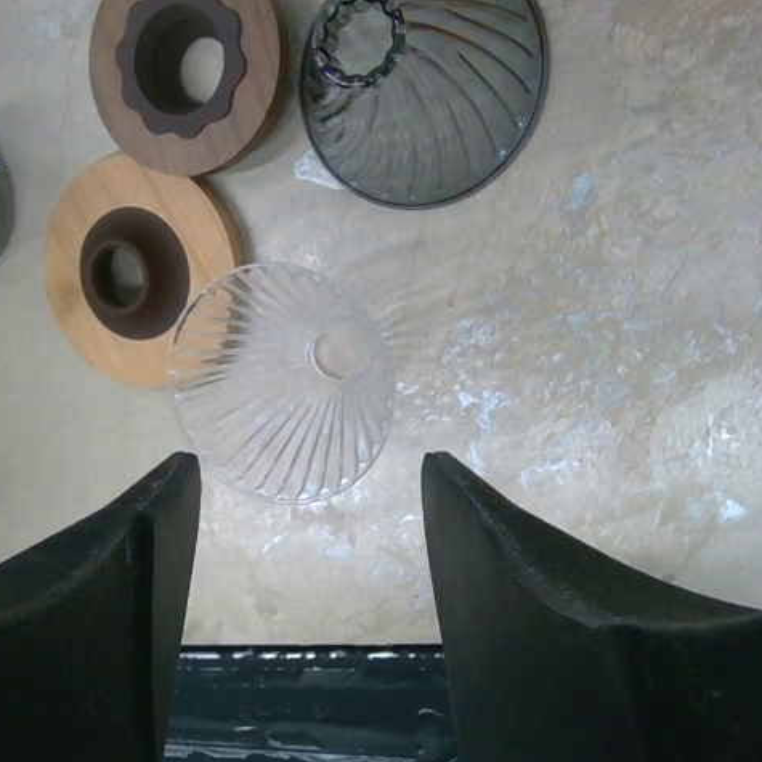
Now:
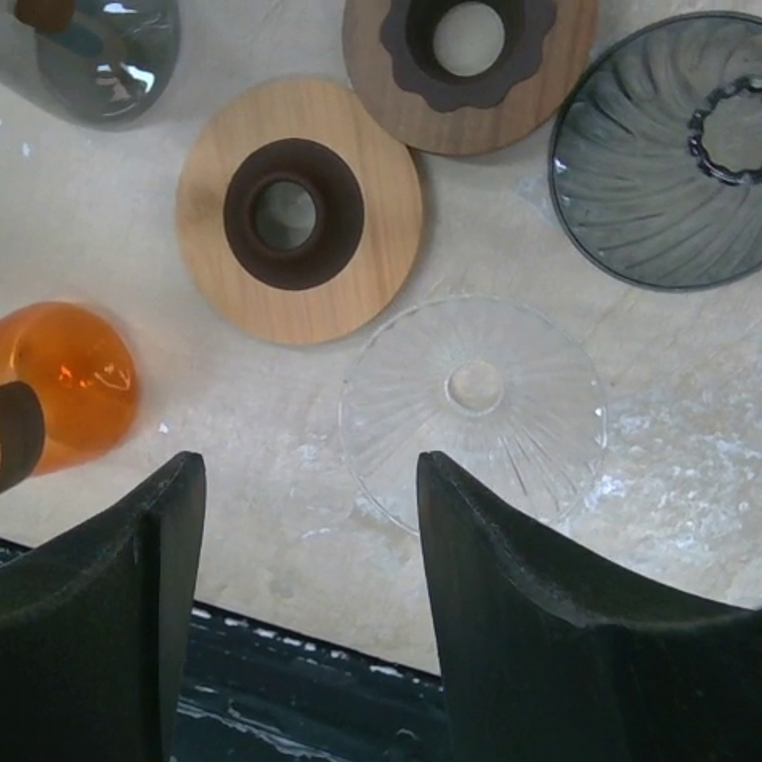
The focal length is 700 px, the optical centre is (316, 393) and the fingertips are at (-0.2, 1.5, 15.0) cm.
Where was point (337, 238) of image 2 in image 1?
[168, 275]
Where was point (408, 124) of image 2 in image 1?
[173, 159]
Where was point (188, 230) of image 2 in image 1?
[67, 321]
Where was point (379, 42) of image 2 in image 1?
[125, 106]
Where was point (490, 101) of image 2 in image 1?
[222, 111]
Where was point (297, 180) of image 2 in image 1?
[117, 243]
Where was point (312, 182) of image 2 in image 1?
[126, 239]
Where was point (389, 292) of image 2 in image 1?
[227, 303]
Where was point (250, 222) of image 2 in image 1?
[99, 293]
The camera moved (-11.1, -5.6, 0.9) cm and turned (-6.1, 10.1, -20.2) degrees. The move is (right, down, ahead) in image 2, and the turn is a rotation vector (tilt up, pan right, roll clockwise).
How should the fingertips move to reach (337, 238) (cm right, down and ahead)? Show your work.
Match in image 1: (168, 275)
Lens distortion: small
With the camera's turn undone = (168, 275) rotated by (6.1, -10.1, 20.2) degrees = (98, 120)
Disparity in x = 98 - 337 = -239 px
Pixels from centre = 98 - 316 = -218 px
Depth = (focal length * move right - pixels from centre * move ahead) / disparity = (700 * (-11.1) - (-218) * 0.9) / (-239) = (-7770 - (-196.2)) / (-239) = -7573.8 / (-239) = 31.7 cm
Right of the camera = (x - centre x) * depth / focal length = (337 - 316) * 31.7 / 700 = 1.0 cm
Down from the camera = (y - centre y) * depth / focal length = (238 - 393) * 31.7 / 700 = -7.0 cm
From the fingertips = (right, down, depth) - fingertips = (1.0, -7.0, 31.7) - (-0.2, 1.5, 15.0) = (1.2, -8.5, 16.7) cm
Would the fingertips close on that exact spot? no
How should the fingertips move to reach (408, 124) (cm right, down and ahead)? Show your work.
Match in image 1: (173, 159)
Lens distortion: small
With the camera's turn undone = (173, 159) rotated by (6.1, -10.1, 20.2) degrees = (145, 0)
Disparity in x = 145 - 408 = -263 px
Pixels from centre = 145 - 316 = -171 px
Depth = (focal length * move right - pixels from centre * move ahead) / disparity = (700 * (-11.1) - (-171) * 0.9) / (-263) = (-7770 - (-153.9)) / (-263) = -7616.1 / (-263) = 29.0 cm
Right of the camera = (x - centre x) * depth / focal length = (408 - 316) * 29.0 / 700 = 3.8 cm
Down from the camera = (y - centre y) * depth / focal length = (124 - 393) * 29.0 / 700 = -11.1 cm
From the fingertips = (right, down, depth) - fingertips = (3.8, -11.1, 29.0) - (-0.2, 1.5, 15.0) = (4.0, -12.6, 14.0) cm
Would the fingertips close on that exact spot? no
